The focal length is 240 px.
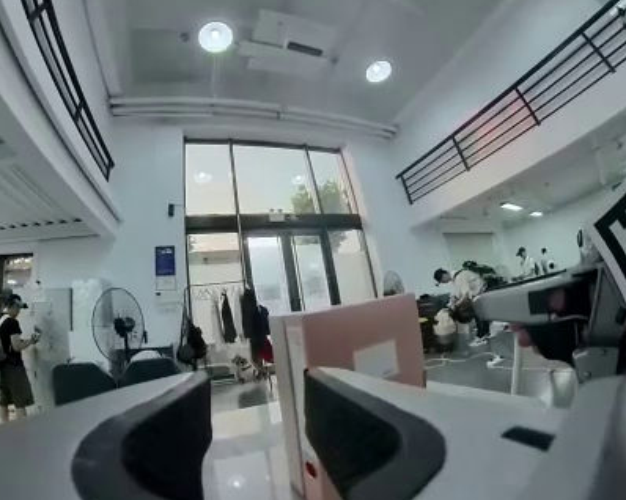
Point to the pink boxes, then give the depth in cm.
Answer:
(378, 343), 35.3 cm

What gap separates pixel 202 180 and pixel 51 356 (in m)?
3.538

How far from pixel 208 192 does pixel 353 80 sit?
13.061ft

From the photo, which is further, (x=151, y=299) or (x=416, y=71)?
(x=416, y=71)

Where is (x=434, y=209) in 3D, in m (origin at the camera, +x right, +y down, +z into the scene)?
(2.567, -0.827, 4.925)

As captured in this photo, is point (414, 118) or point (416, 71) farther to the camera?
point (414, 118)

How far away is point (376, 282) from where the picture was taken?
4.676 meters

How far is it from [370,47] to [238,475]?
19.427 ft

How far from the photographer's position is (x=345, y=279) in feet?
14.789

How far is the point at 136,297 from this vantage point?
8.465 ft

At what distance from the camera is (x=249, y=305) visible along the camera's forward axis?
10.156ft

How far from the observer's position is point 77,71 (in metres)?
1.572

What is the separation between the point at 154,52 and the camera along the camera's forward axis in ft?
9.423

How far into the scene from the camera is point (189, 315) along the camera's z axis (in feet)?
9.538

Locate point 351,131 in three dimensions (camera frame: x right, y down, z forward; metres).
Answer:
(0.966, -2.723, 5.308)

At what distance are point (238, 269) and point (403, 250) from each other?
133.00 inches

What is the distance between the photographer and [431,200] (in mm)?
4966
